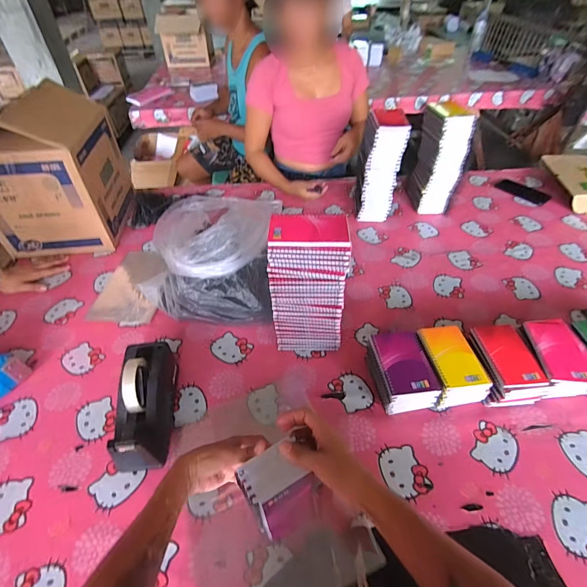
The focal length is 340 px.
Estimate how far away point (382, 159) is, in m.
0.96
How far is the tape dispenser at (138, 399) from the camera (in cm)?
59.6
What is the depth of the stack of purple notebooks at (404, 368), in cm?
64.4
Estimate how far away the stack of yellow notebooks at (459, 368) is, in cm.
65.5
